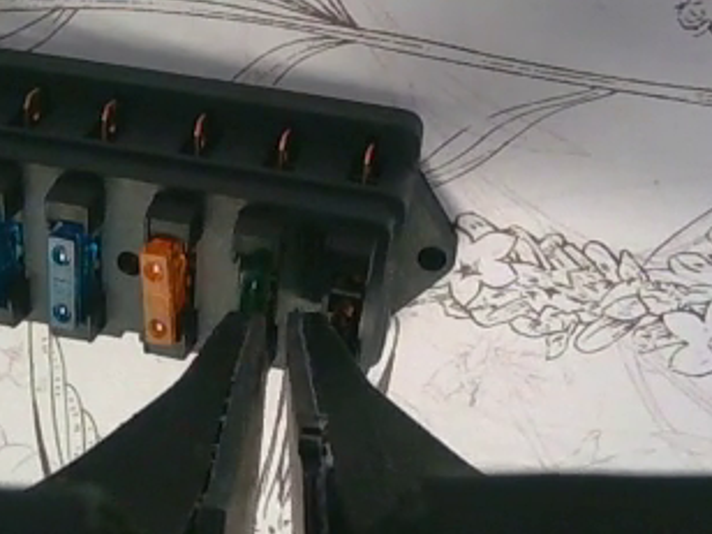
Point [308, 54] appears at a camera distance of 16 cm.
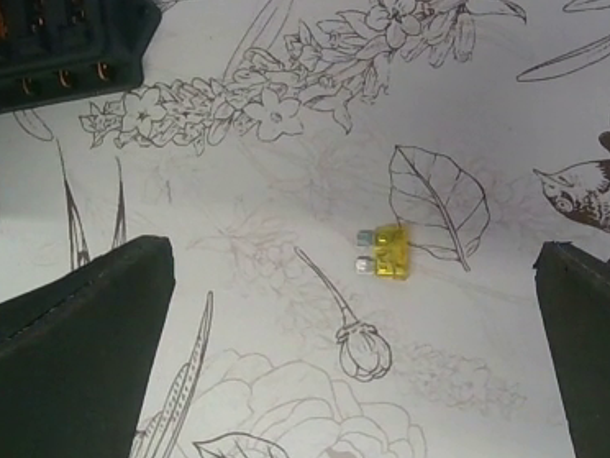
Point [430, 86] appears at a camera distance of 23 cm.
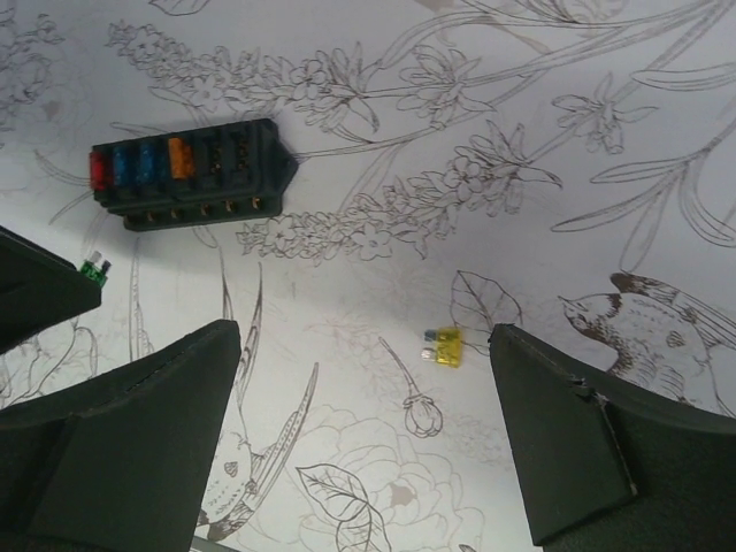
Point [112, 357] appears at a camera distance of 26 cm.
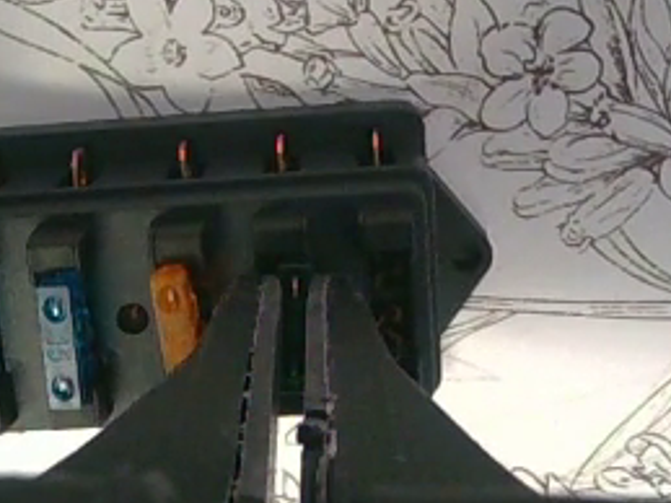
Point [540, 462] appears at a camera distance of 19 cm.
